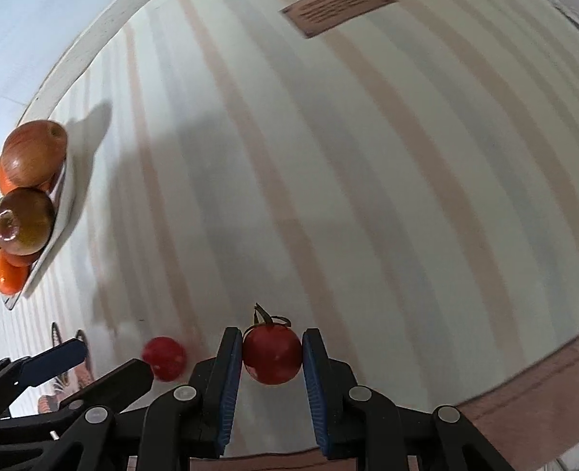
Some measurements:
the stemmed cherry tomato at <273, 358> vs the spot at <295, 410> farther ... The spot at <295, 410>.
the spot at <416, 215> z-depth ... 13 centimeters.
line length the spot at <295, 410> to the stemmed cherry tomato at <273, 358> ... 5 centimeters.
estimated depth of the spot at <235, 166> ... 17 centimeters.
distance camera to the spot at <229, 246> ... 17 centimeters.
